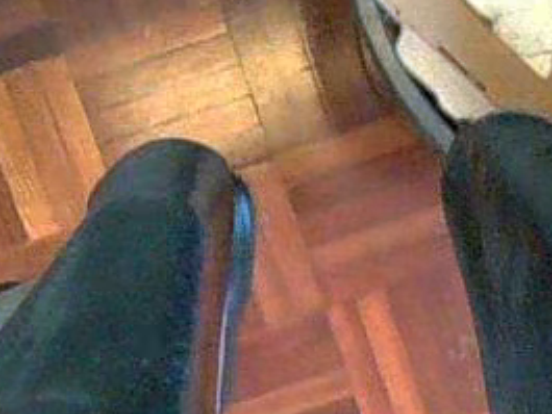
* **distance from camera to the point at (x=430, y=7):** 48 centimeters
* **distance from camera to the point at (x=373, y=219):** 66 centimeters
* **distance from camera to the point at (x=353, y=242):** 67 centimeters
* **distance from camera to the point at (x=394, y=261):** 67 centimeters
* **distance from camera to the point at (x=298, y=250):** 67 centimeters
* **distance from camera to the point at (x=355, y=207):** 66 centimeters
